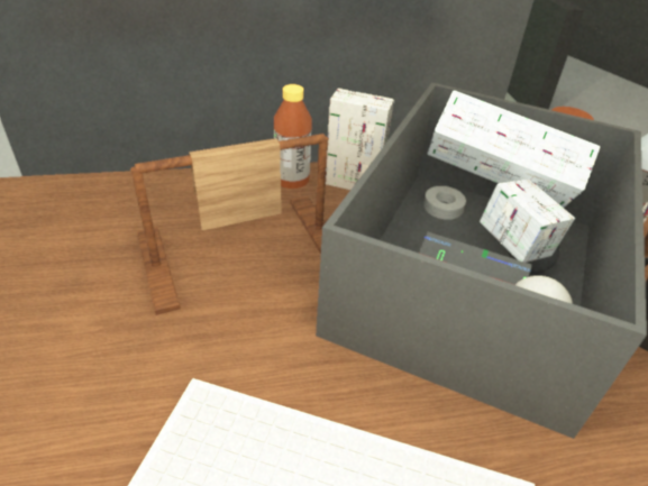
(1) how far between point (522, 385) and the bottle seen at (291, 127)
Give it in millimetres. Tell me briefly.
Solution: 481 mm
(2) In terms of depth, which comes first from the camera: the bottle seen at (291, 127) or the box seen at (526, 220)? Tell me briefly.
Solution: I'd say the box.
(3) What's the depth to point (373, 167) in millimetres? Tell me briefly.
Solution: 611 mm.
(4) Which is farther away in this picture, point (609, 399) or point (120, 230)? Tell me briefly.
Solution: Point (120, 230) is further away.
(5) Please identify which of point (292, 205) and point (522, 385) is nearest the camera. Tell me briefly.
Solution: Closer: point (522, 385)
(6) Estimate, in the real 3D scene, the distance from point (609, 399) to the box seen at (526, 220). Give it in millimetres. Tell me briefly.
Solution: They're about 221 mm apart.
